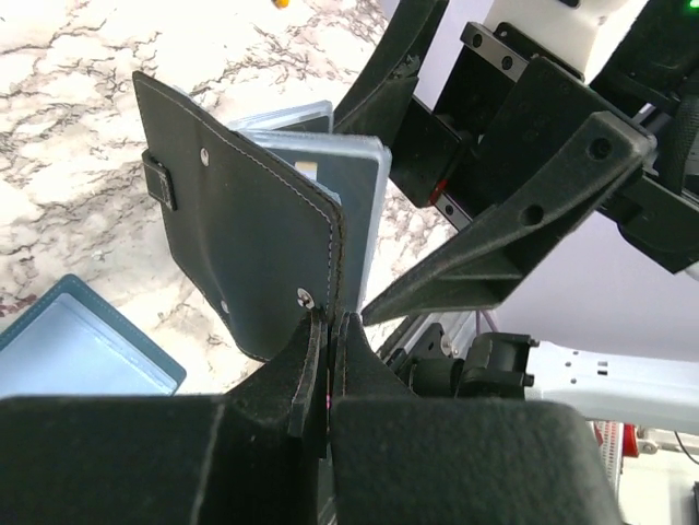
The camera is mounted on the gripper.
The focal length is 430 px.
[request] Could you figure out which of the surface at x=63, y=286 and the surface at x=552, y=496 is farther away?
[reply] The surface at x=63, y=286
[request] Depth reading at the surface at x=566, y=303? Don't use digits.
[reply] Seventy-one centimetres
[request] Can you tell if the surface at x=418, y=325 is closer to the camera than the surface at x=652, y=453? Write 1 for yes and 0 for no.
[reply] 1
[request] Estimate the real-world distance between the surface at x=52, y=139 and the surface at x=552, y=496. Don't use digits.
[reply] Thirty-two centimetres
[request] Which is at a greater distance from the camera, the surface at x=52, y=139 or the surface at x=359, y=54?
[reply] The surface at x=359, y=54
